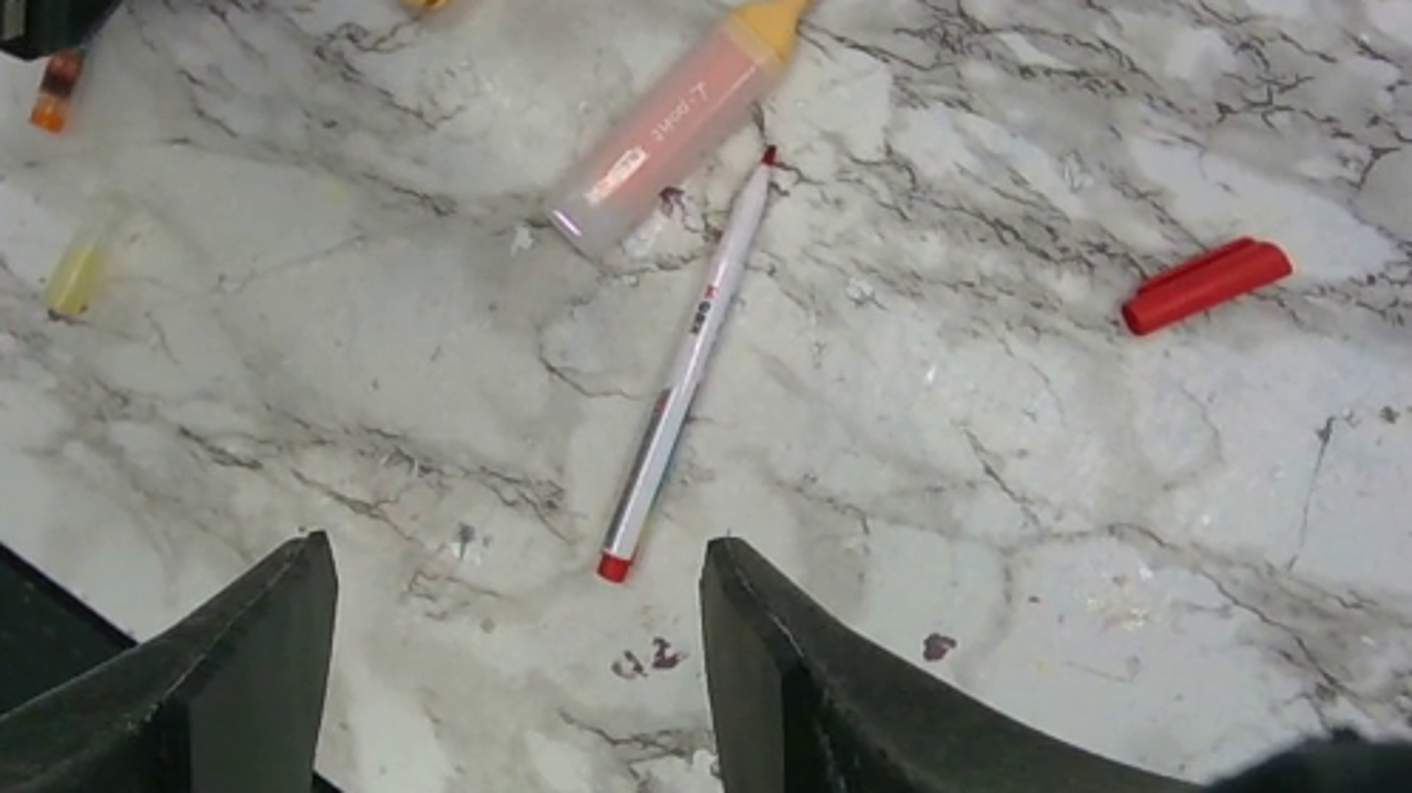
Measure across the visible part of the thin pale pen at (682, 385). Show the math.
True size ~ 13.2 cm
Edge pixels: (608, 577), (772, 156)
Size in the image = sqrt((772 - 608)**2 + (577 - 156)**2) = 452 px
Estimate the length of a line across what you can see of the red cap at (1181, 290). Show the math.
True size ~ 4.4 cm
Edge pixels: (1123, 315), (1281, 250)
Size in the image = sqrt((1281 - 1123)**2 + (315 - 250)**2) = 171 px
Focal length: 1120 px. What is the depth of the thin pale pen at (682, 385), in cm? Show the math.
Distance from the camera = focal length * true size / size in the image = 1120 * 13.2 / 452 = 32.7 cm
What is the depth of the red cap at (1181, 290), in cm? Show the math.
Distance from the camera = focal length * true size / size in the image = 1120 * 4.4 / 171 = 28.8 cm
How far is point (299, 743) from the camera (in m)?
0.129
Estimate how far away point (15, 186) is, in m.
0.367
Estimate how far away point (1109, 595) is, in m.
0.315
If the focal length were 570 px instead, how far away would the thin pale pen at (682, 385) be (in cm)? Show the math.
Distance from the camera = focal length * true size / size in the image = 570 * 13.2 / 452 = 16.6 cm
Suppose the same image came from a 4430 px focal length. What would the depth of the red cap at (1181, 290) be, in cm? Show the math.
Distance from the camera = focal length * true size / size in the image = 4430 * 4.4 / 171 = 114.0 cm
